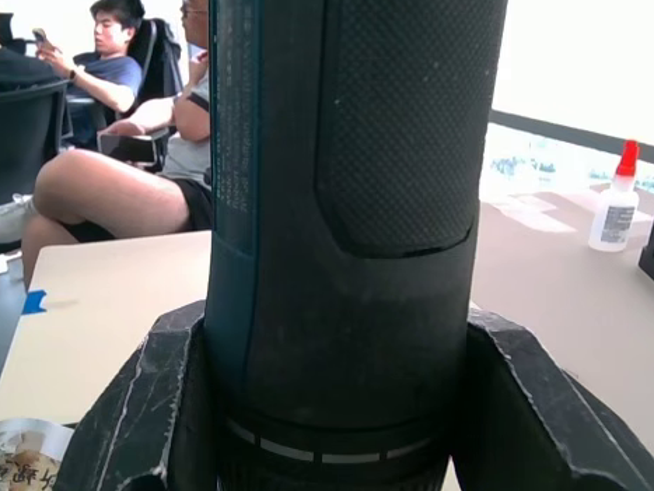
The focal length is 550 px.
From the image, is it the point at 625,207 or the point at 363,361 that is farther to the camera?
the point at 625,207

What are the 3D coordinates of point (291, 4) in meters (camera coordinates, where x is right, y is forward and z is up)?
(-0.004, 0.057, 0.025)

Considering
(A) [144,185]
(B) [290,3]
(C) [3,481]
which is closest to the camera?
(B) [290,3]

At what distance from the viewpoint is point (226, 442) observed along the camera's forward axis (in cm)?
7.8

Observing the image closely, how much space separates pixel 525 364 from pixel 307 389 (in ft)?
0.09

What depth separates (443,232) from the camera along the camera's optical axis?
0.07 metres

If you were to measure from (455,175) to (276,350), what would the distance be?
30 millimetres

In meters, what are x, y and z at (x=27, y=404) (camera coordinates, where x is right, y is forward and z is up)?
(-0.208, 0.366, -0.111)

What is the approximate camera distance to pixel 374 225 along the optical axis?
0.06 m

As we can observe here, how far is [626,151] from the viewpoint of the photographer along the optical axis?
58.0 cm

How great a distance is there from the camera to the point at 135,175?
112.8cm

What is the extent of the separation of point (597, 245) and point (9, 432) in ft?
1.90

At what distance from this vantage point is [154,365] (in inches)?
2.74

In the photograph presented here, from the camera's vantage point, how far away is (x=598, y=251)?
2.006 feet

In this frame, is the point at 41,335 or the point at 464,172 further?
the point at 41,335

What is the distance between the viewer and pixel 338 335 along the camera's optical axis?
66 millimetres

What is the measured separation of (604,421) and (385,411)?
0.03 m

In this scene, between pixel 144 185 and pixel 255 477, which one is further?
pixel 144 185

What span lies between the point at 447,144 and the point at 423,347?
0.03m

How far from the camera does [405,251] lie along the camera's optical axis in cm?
6.4

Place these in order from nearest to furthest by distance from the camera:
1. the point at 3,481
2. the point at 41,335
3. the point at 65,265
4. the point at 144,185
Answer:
the point at 3,481 < the point at 41,335 < the point at 65,265 < the point at 144,185

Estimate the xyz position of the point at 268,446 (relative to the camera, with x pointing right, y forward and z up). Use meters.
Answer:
(-0.008, 0.073, -0.027)

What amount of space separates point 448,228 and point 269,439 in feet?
0.12
